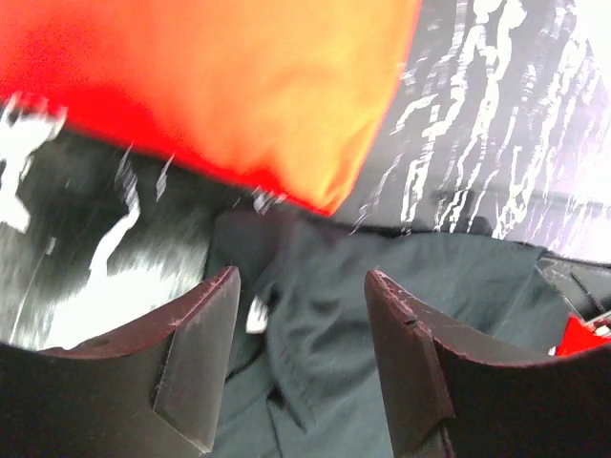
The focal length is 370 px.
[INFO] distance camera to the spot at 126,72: 13 centimetres
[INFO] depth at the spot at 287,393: 23 centimetres
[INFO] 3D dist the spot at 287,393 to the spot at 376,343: 13 centimetres
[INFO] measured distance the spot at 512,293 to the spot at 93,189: 41 centimetres
